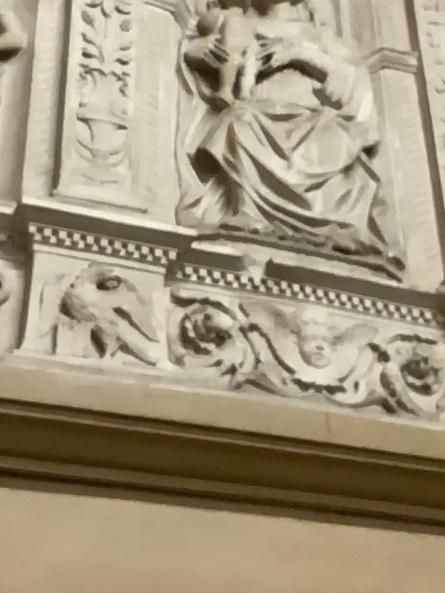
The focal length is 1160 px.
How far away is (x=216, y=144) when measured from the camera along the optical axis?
216 centimetres

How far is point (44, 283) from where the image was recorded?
1.82 metres

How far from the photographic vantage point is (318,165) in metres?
2.22

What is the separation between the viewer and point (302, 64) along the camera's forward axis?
7.70 feet

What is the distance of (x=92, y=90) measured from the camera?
2.09 metres

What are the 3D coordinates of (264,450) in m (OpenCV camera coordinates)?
(0.06, 0.22, 1.73)

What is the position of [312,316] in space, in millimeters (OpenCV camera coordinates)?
(155, 32, 2008)

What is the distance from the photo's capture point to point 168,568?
5.45 ft

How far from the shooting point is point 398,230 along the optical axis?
222 centimetres

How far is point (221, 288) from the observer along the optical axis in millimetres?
1962

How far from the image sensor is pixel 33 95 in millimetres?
2070
